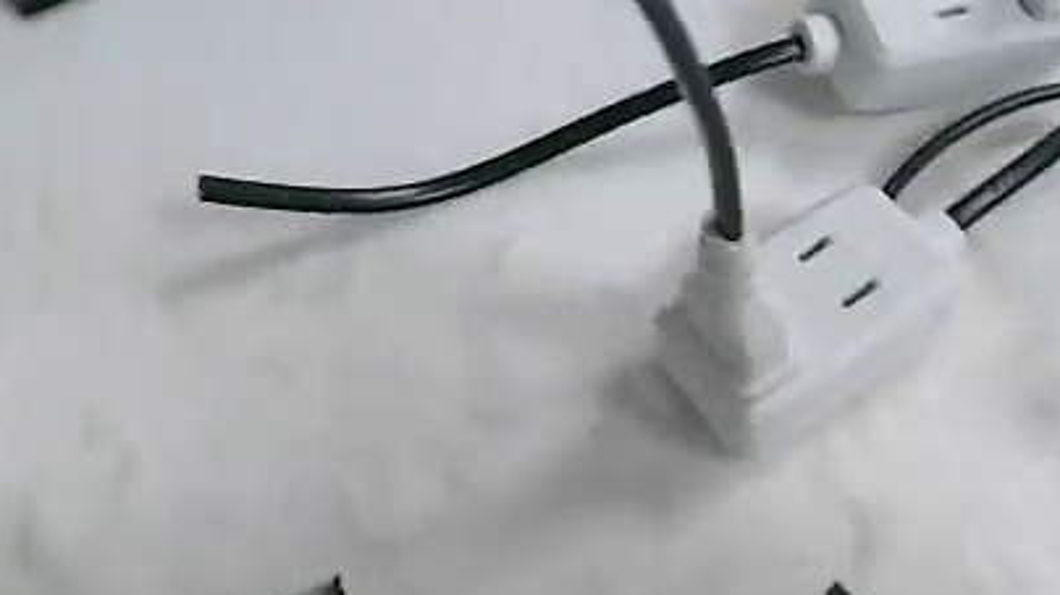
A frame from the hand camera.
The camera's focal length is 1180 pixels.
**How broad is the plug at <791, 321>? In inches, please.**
1.3

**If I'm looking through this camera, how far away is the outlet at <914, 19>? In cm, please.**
22.7

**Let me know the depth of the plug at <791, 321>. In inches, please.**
7.9

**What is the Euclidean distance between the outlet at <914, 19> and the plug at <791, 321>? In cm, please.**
7.2

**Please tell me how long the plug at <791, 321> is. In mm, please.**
50

